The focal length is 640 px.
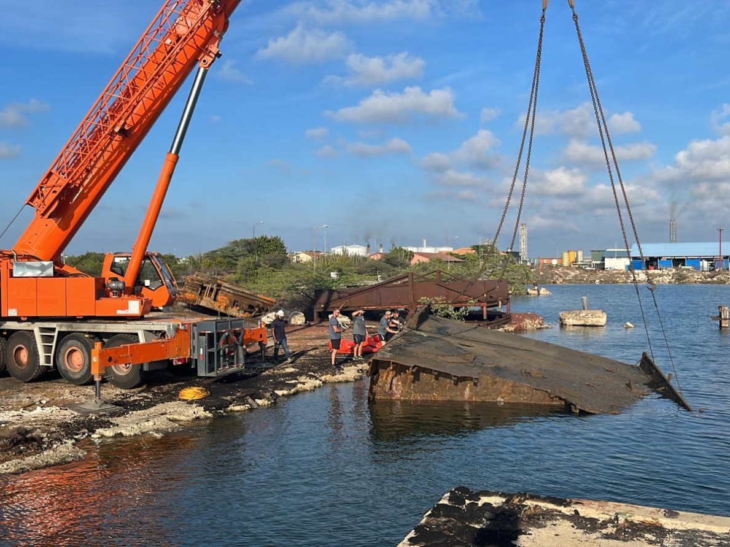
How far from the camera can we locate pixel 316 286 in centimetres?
3725

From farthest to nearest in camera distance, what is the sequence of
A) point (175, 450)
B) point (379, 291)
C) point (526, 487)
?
point (379, 291) > point (175, 450) > point (526, 487)

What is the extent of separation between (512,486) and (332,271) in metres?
38.8

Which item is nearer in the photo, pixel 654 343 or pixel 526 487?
pixel 526 487

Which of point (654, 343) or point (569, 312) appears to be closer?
point (654, 343)

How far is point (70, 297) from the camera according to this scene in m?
15.1

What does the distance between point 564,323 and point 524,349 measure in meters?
20.1

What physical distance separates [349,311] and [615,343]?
40.4 feet

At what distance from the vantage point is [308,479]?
29.8 feet

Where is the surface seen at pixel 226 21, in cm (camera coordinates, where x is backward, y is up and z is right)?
(-1612, 638, -351)

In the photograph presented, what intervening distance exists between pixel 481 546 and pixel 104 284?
12433mm

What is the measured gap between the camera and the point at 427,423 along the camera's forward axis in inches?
482

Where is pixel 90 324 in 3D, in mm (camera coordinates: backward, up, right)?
(-14889, -1187, -6420)

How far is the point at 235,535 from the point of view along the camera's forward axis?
23.6ft

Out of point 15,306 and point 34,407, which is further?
point 15,306

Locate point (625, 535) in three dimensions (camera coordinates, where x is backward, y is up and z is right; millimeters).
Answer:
(-5851, -2411, 2396)

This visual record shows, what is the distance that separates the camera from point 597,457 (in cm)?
1011

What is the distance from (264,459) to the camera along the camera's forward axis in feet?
32.8

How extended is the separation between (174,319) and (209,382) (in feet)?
6.19

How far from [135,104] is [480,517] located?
13.5 metres

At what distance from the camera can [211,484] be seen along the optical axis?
28.9ft

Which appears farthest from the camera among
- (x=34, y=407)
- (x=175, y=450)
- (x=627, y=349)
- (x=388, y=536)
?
(x=627, y=349)

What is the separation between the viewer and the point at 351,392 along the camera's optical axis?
15.4 metres
